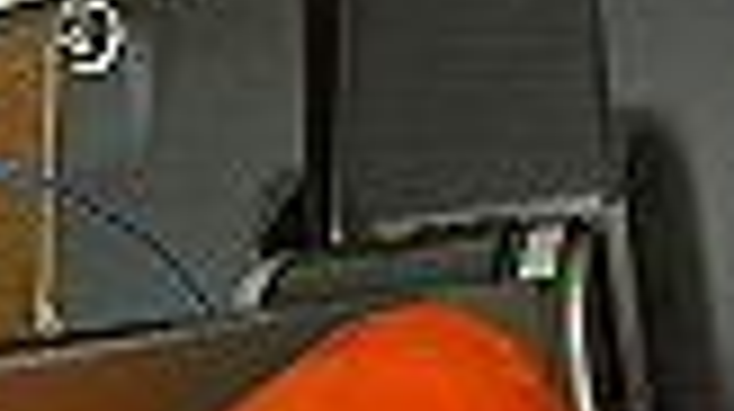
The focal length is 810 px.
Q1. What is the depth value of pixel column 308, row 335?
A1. about 20.2 centimetres

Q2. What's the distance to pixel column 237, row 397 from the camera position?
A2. about 17.7 centimetres

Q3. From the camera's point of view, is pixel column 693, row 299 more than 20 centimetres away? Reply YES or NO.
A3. YES

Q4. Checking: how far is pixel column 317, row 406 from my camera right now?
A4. about 12.2 centimetres

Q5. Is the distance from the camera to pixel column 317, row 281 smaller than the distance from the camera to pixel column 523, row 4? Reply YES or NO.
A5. YES

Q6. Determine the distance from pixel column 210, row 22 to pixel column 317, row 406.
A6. about 48.1 centimetres

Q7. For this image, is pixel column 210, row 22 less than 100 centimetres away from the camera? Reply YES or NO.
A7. YES

